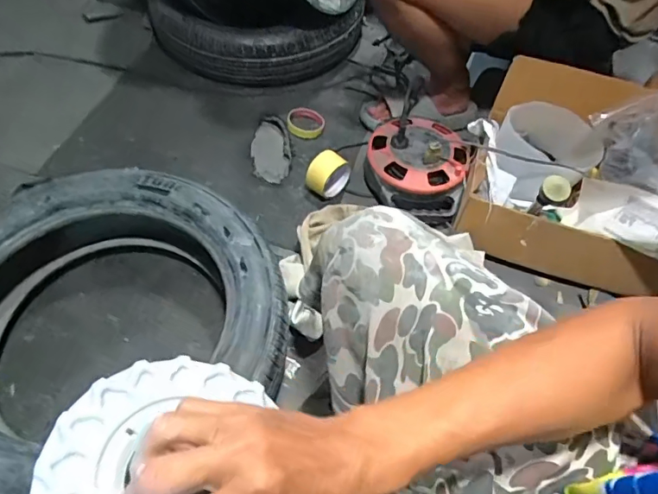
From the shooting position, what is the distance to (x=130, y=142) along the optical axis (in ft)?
3.306

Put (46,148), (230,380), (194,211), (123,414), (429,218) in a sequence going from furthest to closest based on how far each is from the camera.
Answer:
(46,148) > (429,218) > (194,211) > (230,380) > (123,414)

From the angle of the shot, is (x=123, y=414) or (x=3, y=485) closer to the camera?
(x=123, y=414)

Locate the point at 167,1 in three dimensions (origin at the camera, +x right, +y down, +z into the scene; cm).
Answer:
(-38.3, -58.4, 116.5)

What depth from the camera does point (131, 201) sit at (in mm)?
782

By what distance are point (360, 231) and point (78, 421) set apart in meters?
0.265

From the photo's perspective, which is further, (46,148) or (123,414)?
(46,148)

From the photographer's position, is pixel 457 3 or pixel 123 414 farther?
pixel 457 3

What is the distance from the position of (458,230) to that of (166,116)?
2.134ft

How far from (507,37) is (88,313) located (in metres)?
0.874

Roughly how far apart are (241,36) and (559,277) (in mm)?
836

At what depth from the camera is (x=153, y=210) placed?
2.562 feet

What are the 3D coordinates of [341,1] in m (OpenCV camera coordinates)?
(0.029, -0.569, 1.136)

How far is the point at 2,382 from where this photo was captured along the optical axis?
2.416 ft

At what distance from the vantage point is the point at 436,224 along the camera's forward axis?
0.950 m

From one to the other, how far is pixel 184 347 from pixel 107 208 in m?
0.254

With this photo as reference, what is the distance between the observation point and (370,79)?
1.229 metres

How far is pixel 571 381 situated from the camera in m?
0.328

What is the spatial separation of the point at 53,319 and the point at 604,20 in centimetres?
105.9

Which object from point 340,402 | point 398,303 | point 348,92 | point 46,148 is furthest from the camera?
point 348,92

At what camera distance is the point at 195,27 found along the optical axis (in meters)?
1.090

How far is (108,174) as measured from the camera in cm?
78.6

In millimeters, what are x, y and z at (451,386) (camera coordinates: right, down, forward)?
(84, 96, 337)
